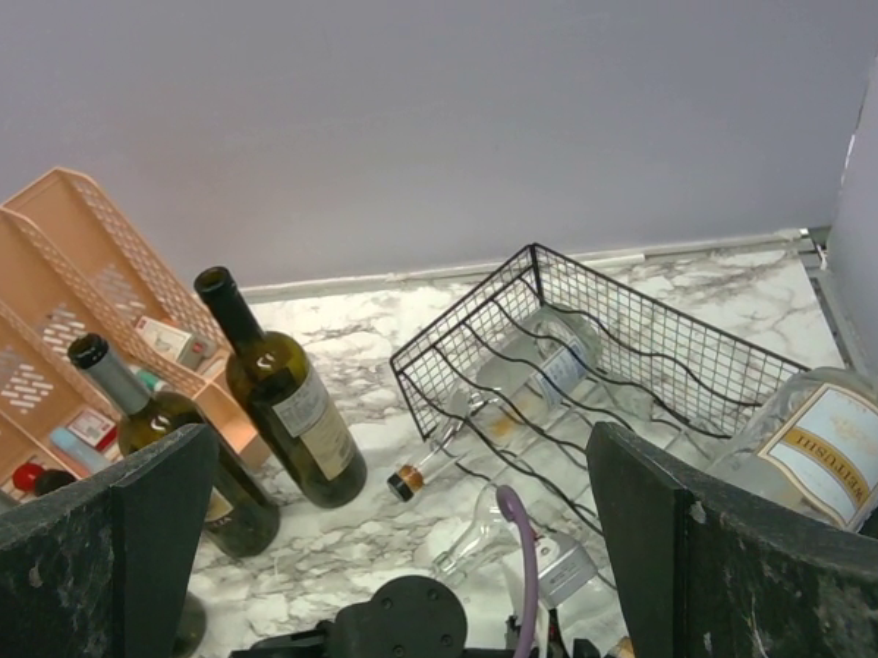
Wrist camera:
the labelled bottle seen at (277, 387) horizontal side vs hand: left
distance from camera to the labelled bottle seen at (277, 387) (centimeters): 54
